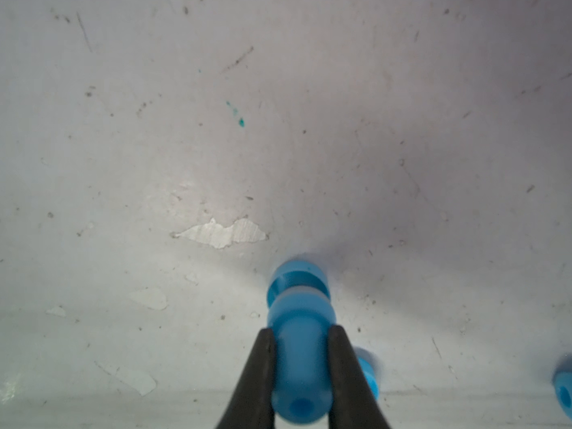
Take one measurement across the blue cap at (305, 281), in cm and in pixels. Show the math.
Physical size ≈ 2.4 cm
Opposite edges: (270, 284), (326, 280)
Apparent size = √((326 − 270)² + (284 − 280)²) = 56 px
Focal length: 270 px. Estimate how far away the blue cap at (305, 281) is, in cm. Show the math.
Depth = focal length × physical size ÷ apparent size = 270 × 2.4 ÷ 56 = 11.6 cm
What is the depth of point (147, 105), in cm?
10.2
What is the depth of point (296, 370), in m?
0.08
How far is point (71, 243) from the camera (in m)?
0.12
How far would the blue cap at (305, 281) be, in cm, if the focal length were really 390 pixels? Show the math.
Depth = focal length × physical size ÷ apparent size = 390 × 2.4 ÷ 56 = 16.7 cm
